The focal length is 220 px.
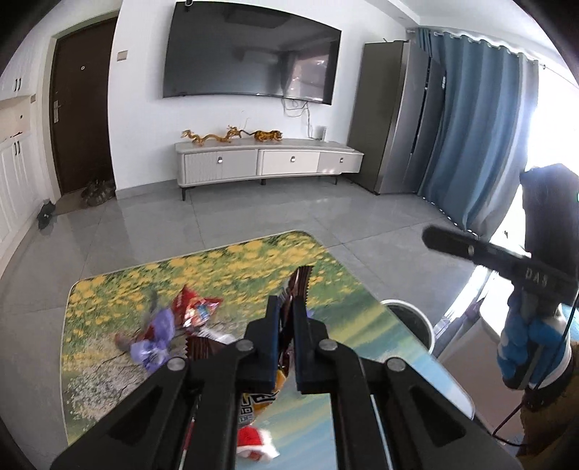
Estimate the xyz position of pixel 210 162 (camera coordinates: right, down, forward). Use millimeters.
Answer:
(-564, -598, 1516)

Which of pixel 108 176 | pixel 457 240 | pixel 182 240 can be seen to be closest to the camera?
pixel 457 240

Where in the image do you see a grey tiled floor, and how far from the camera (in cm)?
[152, 224], 129.1 cm

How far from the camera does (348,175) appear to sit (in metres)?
2.458

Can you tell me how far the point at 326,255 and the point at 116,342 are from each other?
45.4 cm

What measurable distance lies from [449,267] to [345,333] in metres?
1.489

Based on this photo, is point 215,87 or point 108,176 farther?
point 108,176

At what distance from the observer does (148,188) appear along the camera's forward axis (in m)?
1.614

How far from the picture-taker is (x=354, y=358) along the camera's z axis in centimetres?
7.1

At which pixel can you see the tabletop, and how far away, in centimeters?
[253,260], 45.7 centimeters

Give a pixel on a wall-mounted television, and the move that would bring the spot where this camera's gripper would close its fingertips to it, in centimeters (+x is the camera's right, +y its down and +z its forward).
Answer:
(250,54), offset (-29.2, -155.3, 116.2)

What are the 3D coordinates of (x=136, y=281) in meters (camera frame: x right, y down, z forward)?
(-0.294, 0.075, 0.360)

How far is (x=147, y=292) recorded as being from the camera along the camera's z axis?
0.346 meters

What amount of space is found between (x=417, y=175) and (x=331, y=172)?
1170 mm

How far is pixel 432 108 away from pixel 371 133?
0.863m

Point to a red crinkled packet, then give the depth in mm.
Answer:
(197, 307), 308 mm

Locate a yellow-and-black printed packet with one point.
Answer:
(257, 401)

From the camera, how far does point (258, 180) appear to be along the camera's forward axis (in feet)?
6.788

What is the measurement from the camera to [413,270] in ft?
4.059

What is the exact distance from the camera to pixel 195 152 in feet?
4.623

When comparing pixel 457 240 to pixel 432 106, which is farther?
pixel 432 106

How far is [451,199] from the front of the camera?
2.043m

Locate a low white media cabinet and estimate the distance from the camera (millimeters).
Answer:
[268, 159], 1732 millimeters
